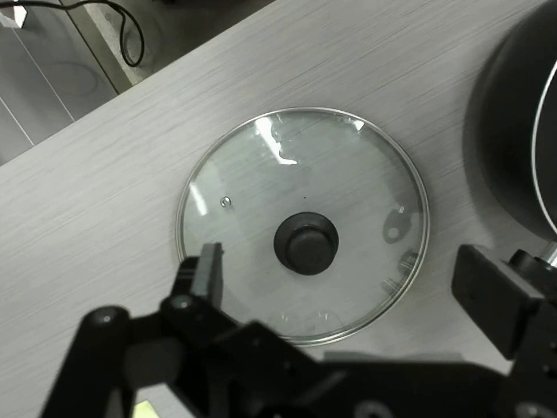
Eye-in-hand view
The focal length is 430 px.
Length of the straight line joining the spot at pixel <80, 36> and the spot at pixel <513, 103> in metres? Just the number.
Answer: 1.051
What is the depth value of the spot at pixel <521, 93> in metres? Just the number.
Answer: 0.323
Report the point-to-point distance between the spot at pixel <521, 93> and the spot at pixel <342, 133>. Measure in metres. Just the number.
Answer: 0.144
